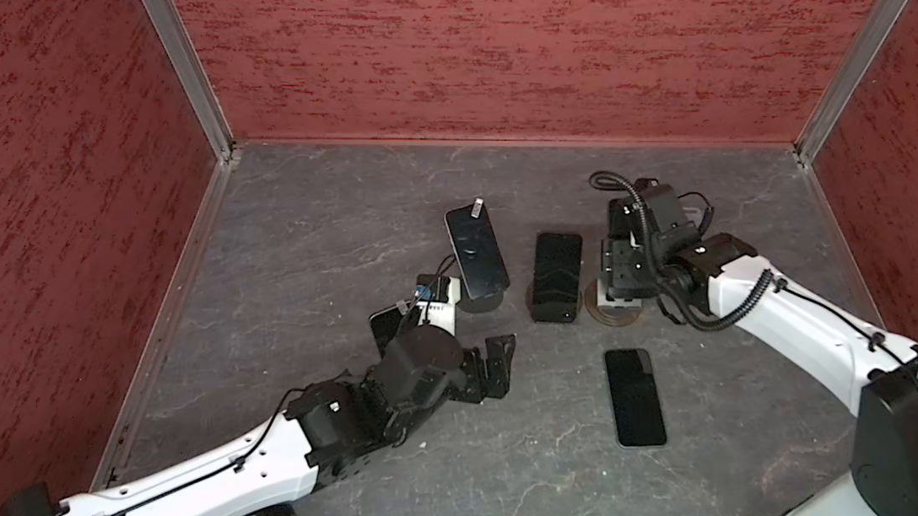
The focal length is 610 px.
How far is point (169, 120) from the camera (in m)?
1.073
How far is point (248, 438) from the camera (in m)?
0.520
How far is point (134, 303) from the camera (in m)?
0.973
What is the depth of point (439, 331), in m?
0.606
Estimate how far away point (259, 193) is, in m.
1.160
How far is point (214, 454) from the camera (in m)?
0.502
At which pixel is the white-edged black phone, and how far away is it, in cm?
(638, 410), 88.6 cm
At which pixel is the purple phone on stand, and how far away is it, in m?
(475, 242), 0.962 m
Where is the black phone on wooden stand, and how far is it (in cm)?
(557, 258), 92.1 cm
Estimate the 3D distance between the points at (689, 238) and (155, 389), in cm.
80.4
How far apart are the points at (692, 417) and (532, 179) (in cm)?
51.4
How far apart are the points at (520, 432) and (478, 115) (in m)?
0.611
